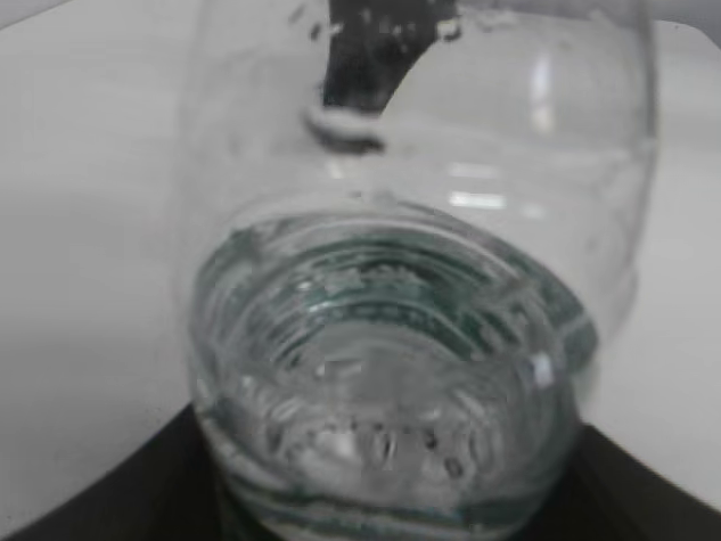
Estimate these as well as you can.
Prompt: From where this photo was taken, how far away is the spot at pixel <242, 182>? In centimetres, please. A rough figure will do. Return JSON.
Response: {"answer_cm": 30}

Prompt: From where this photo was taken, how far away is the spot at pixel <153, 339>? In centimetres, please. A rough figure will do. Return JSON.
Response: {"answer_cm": 21}

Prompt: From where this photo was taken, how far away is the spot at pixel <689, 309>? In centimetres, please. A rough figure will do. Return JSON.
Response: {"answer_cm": 24}

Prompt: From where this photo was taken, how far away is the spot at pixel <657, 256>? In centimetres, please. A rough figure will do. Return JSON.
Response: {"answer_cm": 26}

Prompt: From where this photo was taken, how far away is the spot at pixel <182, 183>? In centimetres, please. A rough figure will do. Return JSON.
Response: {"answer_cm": 29}

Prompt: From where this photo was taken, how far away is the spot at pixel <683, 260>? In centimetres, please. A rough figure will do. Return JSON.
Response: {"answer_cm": 26}

